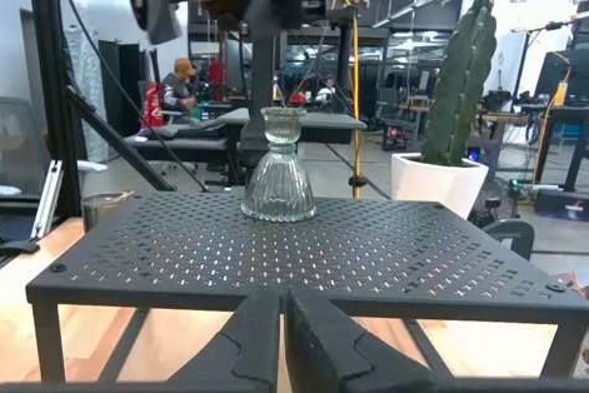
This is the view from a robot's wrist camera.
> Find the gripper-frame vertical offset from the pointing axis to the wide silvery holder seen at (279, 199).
4.4 centimeters down
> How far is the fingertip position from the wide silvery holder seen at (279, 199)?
roughly 24.3 centimeters
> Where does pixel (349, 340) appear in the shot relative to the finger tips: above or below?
below
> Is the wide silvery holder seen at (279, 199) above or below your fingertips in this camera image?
above
